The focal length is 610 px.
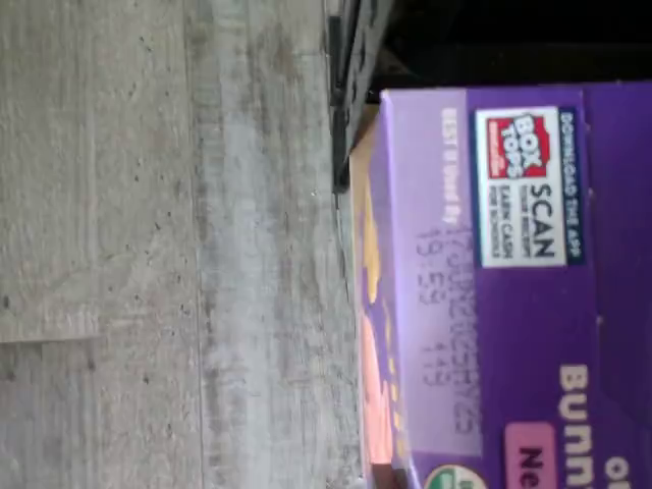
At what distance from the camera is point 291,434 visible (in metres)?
0.37

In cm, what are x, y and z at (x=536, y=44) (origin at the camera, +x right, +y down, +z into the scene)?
(8.1, -8.5, 24.9)

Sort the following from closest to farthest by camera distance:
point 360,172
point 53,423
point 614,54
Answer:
point 614,54 < point 360,172 < point 53,423

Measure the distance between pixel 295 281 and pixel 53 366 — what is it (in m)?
0.15

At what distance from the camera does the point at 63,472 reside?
0.35 metres

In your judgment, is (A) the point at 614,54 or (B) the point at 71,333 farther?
(B) the point at 71,333

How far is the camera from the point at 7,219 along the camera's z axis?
14.34 inches

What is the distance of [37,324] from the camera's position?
0.36m

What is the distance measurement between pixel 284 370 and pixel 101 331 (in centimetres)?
11.0

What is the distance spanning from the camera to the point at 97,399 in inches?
14.15

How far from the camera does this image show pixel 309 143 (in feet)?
1.25

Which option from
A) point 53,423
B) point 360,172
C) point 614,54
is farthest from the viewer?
point 53,423

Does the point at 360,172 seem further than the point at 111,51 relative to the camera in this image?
No

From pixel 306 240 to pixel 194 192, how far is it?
2.91 inches

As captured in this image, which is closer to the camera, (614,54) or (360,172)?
(614,54)

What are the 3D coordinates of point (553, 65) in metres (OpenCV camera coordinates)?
(0.089, -0.077, 0.252)

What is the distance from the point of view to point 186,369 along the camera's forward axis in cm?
36.4

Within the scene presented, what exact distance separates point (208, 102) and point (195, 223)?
7.5 cm

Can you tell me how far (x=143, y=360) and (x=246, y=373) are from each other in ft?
0.20

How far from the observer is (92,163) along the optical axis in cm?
37.0

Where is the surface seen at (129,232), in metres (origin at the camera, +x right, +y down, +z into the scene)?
(-0.122, -0.014, 0.368)

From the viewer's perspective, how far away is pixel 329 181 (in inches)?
14.91

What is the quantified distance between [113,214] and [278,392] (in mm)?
145
